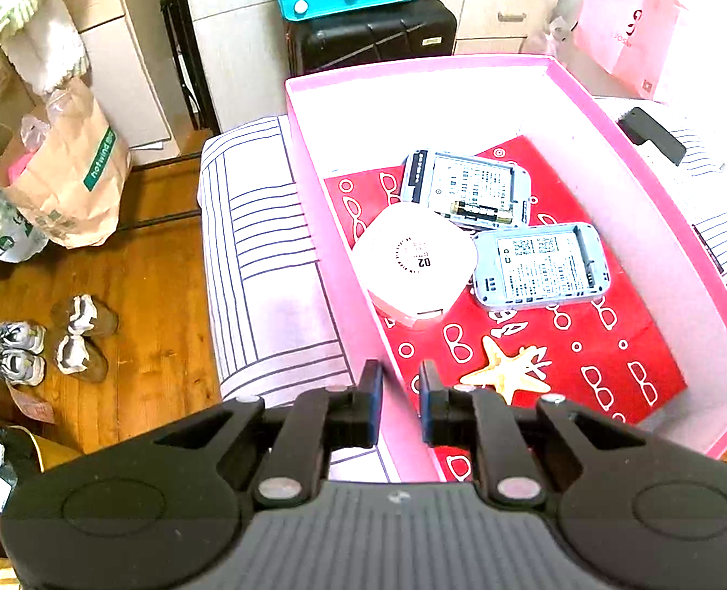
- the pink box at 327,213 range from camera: 0.194 m
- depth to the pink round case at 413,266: 0.254 m
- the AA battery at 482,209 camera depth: 0.285 m
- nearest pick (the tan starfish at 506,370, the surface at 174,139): the tan starfish at 506,370
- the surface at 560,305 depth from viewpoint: 0.265 m
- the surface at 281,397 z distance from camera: 0.252 m
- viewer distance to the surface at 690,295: 0.208 m
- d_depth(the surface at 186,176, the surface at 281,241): 0.853 m
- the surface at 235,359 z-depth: 0.272 m
